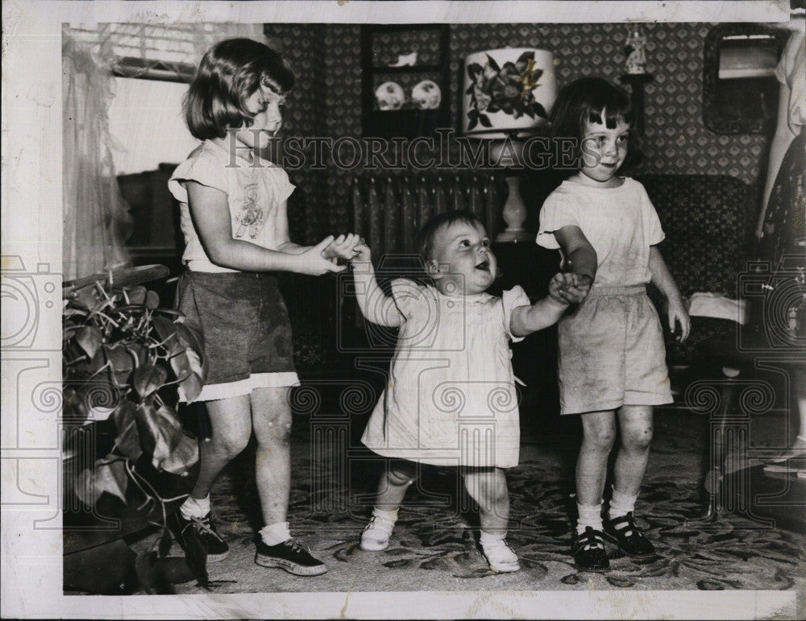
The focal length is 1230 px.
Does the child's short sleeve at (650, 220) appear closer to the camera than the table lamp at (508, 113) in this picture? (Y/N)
Y.
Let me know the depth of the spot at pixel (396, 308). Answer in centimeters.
Somewhere near 273.2 cm.
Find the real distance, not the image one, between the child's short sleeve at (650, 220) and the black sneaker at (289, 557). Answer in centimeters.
I get 109.6 cm.
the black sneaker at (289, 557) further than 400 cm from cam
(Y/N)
N.
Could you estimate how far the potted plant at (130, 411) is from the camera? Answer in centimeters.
It's roughly 251.2 cm from the lens.
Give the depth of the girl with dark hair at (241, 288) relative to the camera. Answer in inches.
I'd say 105.4 in.
